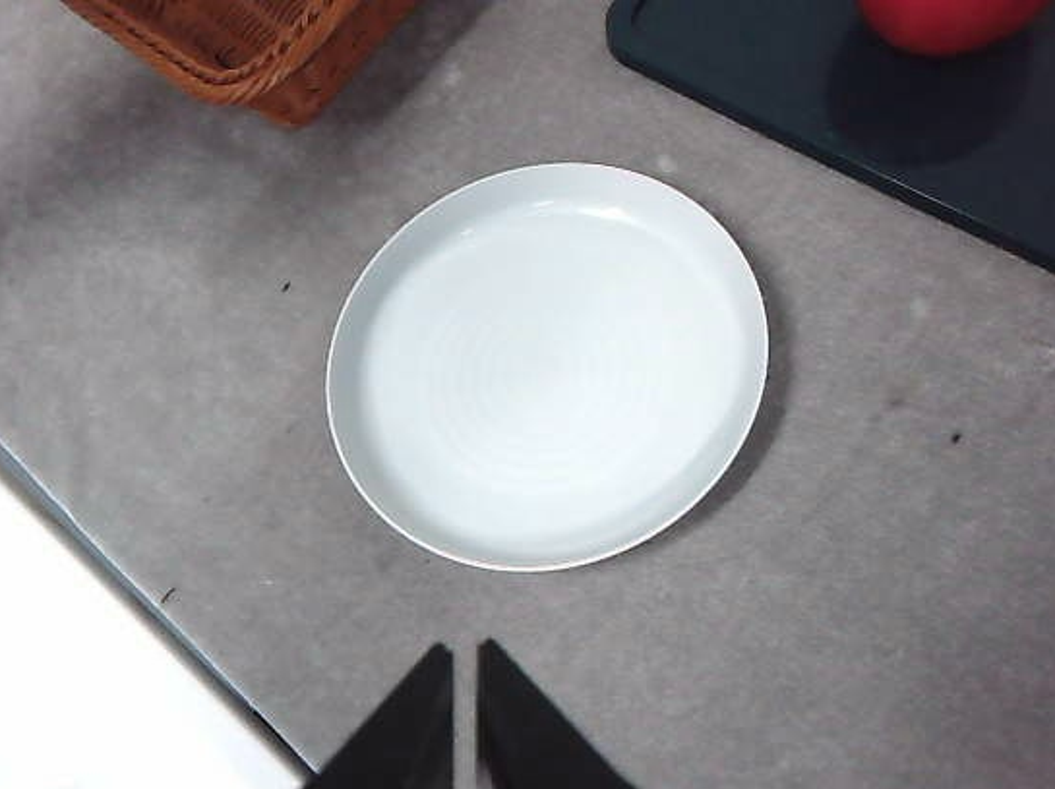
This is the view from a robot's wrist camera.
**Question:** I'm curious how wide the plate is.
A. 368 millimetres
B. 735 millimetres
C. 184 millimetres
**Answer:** C.

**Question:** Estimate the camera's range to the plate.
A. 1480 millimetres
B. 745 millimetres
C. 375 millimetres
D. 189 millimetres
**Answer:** C.

